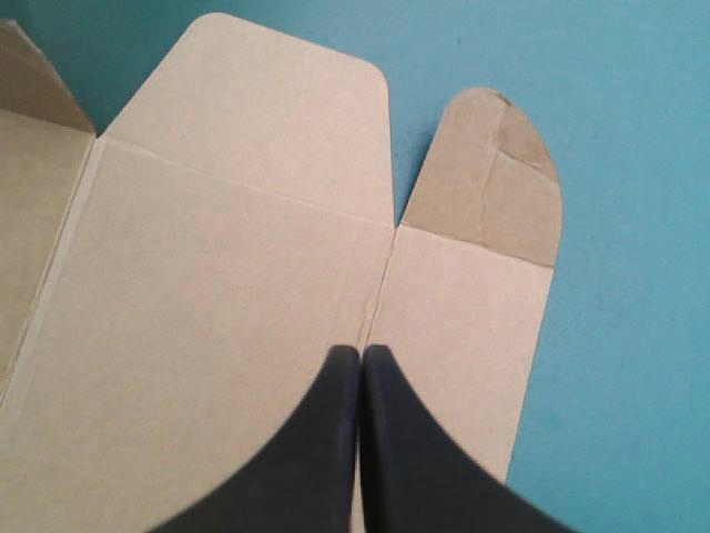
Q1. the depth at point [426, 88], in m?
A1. The camera is 0.349 m from point [426, 88].

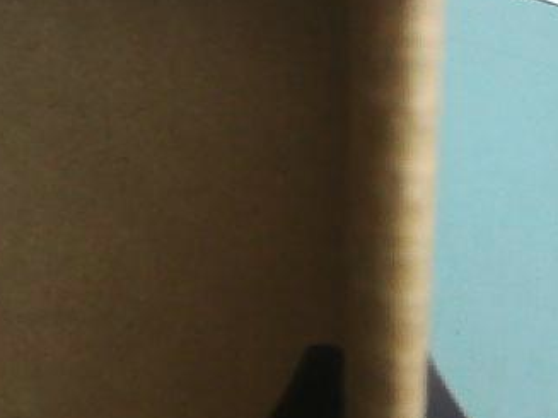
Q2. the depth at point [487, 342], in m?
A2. The camera is 0.458 m from point [487, 342].

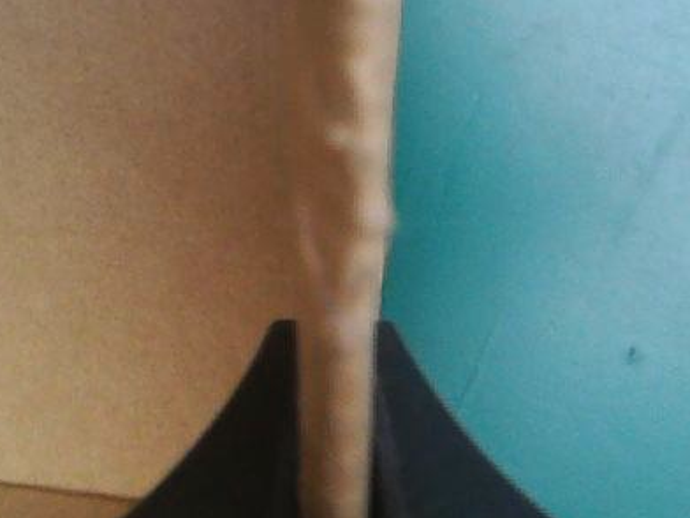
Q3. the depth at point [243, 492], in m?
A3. The camera is 0.080 m from point [243, 492].

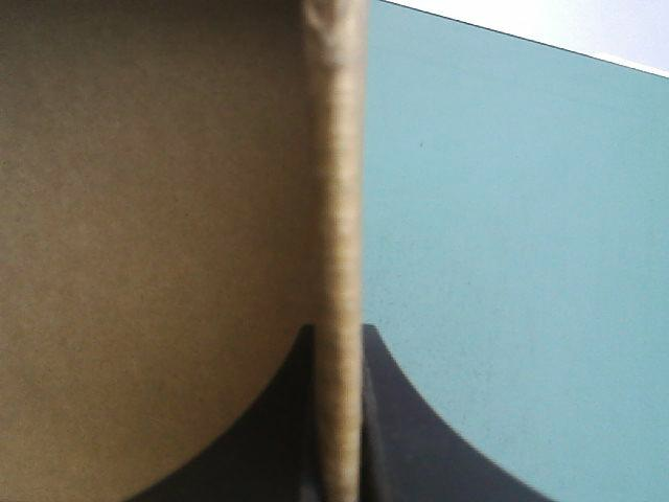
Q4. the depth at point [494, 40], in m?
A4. The camera is 0.495 m from point [494, 40].

